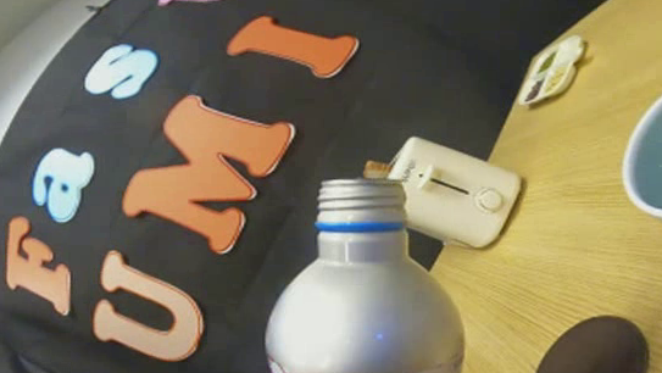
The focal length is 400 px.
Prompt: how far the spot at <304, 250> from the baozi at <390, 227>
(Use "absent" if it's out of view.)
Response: absent

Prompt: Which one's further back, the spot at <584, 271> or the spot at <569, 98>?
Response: The spot at <569, 98>

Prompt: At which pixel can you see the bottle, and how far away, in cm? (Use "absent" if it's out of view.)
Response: <365, 368>, 9.1 cm

